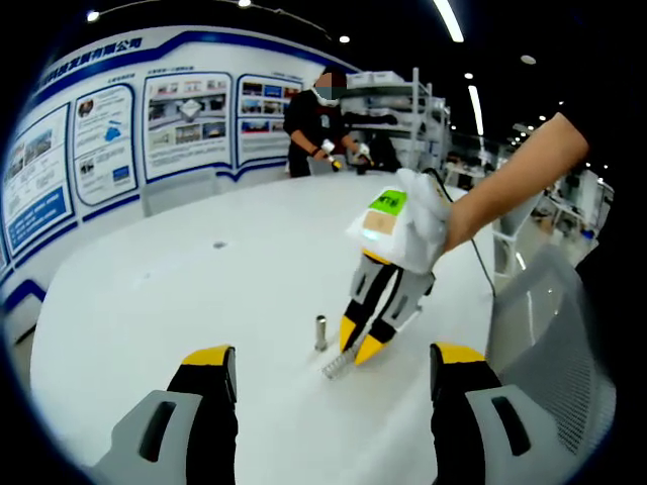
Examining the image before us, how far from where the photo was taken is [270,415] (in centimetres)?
17.3

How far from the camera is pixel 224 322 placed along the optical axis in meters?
0.288

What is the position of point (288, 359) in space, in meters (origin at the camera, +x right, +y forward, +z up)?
(-0.052, 0.245, -0.143)

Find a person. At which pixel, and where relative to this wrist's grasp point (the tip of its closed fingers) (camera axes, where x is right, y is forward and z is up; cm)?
[321, 121], offset (-5.4, 126.6, 98.3)

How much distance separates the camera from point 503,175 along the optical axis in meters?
0.167

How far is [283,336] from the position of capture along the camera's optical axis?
0.277 meters

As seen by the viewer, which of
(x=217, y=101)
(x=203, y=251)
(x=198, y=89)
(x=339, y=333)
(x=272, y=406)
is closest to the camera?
(x=272, y=406)

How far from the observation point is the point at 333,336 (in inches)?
11.04

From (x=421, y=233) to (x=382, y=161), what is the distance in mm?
2384

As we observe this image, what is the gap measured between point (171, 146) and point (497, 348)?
2.409 meters

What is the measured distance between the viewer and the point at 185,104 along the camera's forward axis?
135.5 cm

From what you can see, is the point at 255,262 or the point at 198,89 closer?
the point at 255,262

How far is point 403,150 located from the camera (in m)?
2.493

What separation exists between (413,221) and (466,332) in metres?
0.260

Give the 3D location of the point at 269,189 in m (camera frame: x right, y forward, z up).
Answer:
(-0.312, 1.068, 0.306)

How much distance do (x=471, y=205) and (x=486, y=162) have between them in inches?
203.26

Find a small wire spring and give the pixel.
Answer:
(334, 367)

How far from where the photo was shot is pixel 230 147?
1.950 metres

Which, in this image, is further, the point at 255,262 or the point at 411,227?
the point at 255,262
